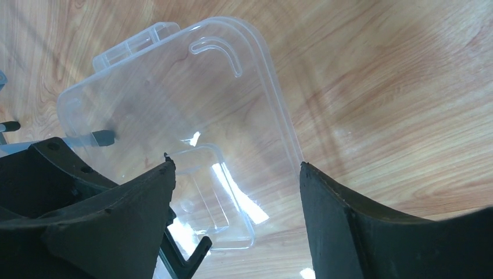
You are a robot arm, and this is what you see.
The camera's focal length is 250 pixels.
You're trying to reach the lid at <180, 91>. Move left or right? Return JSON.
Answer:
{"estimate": "left"}
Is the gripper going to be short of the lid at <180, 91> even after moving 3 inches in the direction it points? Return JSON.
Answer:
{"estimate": true}
